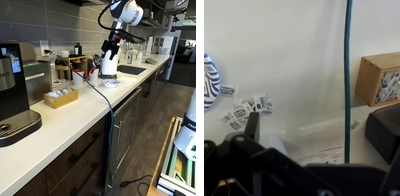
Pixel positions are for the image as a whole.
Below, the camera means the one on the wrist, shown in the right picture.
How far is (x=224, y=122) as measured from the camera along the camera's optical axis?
0.406 metres

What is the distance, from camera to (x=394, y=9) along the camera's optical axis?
1.310 feet

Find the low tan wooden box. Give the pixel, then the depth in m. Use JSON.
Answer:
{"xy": [369, 79], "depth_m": 0.425}

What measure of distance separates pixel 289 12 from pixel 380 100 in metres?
0.254

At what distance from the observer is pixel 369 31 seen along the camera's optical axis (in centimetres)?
40.6

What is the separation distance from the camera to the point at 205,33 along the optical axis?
1.002 ft

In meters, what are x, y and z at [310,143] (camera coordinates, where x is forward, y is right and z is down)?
(0.534, 0.022, 0.121)

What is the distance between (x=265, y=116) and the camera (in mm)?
436

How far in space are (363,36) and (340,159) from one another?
0.365m

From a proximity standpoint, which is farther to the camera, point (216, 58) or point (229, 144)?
point (216, 58)

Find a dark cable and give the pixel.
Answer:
(347, 82)

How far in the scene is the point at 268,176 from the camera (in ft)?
0.283

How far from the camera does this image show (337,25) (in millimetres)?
377

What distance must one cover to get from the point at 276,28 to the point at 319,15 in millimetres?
77

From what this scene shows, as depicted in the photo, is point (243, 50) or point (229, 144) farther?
point (243, 50)

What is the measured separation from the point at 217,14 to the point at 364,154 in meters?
0.554

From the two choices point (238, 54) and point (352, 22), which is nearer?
point (238, 54)

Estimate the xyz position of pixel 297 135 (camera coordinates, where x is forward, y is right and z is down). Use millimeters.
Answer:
(501, -12, 93)

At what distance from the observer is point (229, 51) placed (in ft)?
1.095
